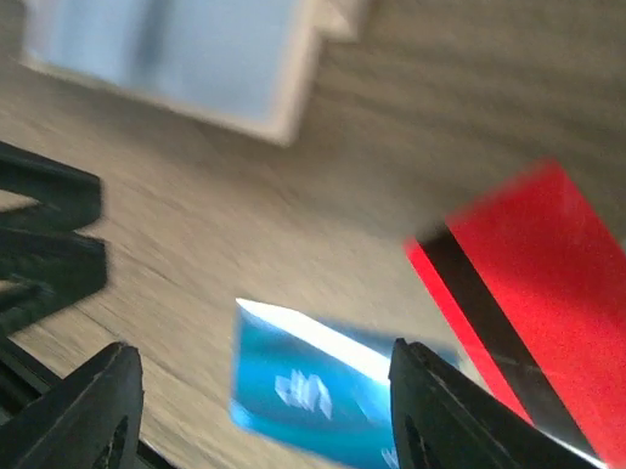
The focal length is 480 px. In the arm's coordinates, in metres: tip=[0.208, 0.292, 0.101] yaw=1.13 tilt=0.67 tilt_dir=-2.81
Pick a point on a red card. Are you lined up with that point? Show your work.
Red card: pixel (540, 292)
Spot straight below the gripper: (380, 301)
Gap right in the image ≈ 0.050 m
Gap up in the image ≈ 0.007 m
Image right, in the arm's axes = (cos(yaw), sin(yaw)) = (cos(1.13), sin(1.13)) = (0.427, 0.904)
Image up, in the arm's axes = (-sin(yaw), cos(yaw)) = (-0.904, 0.427)
Move = gap right × image right + gap up × image up = 0.050 × (0.427, 0.904) + 0.007 × (-0.904, 0.427) = (0.015, 0.048) m
New position = tip + move = (0.208, 0.292) + (0.015, 0.048) = (0.223, 0.340) m
Length of the move = √(0.015² + 0.048²) = 0.050 m
Lined up (within 0.02 m)? 0.050 ≥ 0.02, so no
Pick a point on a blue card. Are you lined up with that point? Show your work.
Blue card: pixel (310, 377)
Spot straight below the gripper: (380, 301)
Gap right in the image ≈ -0.028 m
Gap up in the image ≈ -0.033 m
Image right, in the arm's axes = (cos(yaw), sin(yaw)) = (cos(1.13), sin(1.13)) = (0.427, 0.904)
Image up, in the arm's axes = (-sin(yaw), cos(yaw)) = (-0.904, 0.427)
Move = gap right × image right + gap up × image up = -0.028 × (0.427, 0.904) + (-0.033) × (-0.904, 0.427) = (0.018, -0.039) m
New position = tip + move = (0.208, 0.292) + (0.018, -0.039) = (0.226, 0.253) m
Length of the move = √(0.018² + (-0.039)²) = 0.043 m
Lined up (within 0.02 m)? 0.043 ≥ 0.02, so no
